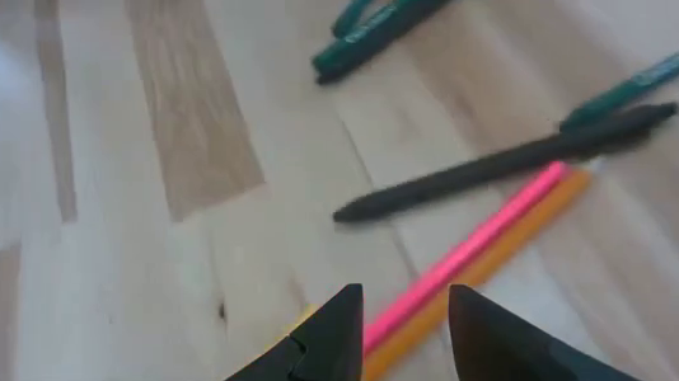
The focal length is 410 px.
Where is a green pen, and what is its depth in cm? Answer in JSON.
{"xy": [602, 106], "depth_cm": 17.2}
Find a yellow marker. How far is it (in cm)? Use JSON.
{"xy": [410, 335], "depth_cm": 14.7}
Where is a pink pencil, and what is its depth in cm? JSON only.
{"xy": [412, 299], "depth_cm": 15.0}
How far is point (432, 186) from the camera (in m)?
0.168
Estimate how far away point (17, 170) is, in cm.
21.3
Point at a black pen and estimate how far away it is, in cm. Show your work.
Location: (590, 140)
Edge pixels: (340, 222), (675, 114)
Size in pixels = √((675 − 340)² + (222 − 114)²) = 352 px
Real size ≈ 14.3 cm
Distance from the camera = focal length × real size ÷ size in pixels = 410 × 14.3 ÷ 352 = 16.7 cm
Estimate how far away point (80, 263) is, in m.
0.183
